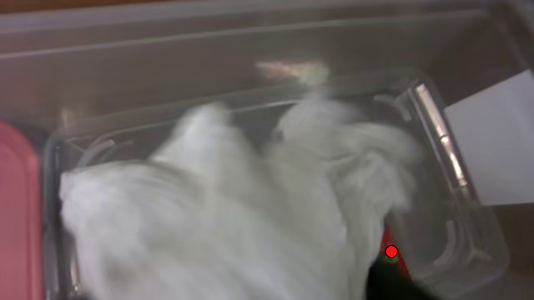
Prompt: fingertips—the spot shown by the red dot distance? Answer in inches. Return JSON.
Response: {"answer_in": 6.1}

